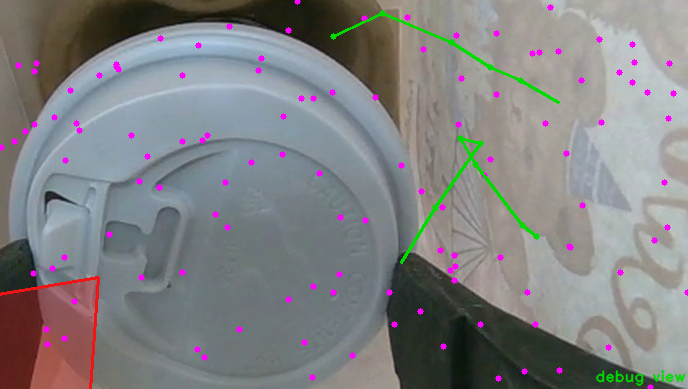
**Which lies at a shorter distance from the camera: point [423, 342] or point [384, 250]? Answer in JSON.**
{"result": "point [423, 342]"}

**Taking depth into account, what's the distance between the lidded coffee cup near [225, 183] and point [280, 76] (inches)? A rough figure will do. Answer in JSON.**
{"result_in": 1}

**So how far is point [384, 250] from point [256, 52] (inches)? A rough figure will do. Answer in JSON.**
{"result_in": 2}

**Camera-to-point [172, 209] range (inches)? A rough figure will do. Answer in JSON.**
{"result_in": 5}

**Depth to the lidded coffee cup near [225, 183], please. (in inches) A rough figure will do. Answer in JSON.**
{"result_in": 5}

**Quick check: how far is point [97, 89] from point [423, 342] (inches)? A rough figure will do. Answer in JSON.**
{"result_in": 3}

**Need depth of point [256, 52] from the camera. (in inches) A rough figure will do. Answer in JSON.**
{"result_in": 5}

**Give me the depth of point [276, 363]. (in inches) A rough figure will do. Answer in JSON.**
{"result_in": 6}

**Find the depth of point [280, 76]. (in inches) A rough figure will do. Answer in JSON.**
{"result_in": 5}

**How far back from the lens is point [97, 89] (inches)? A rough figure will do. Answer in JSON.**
{"result_in": 5}

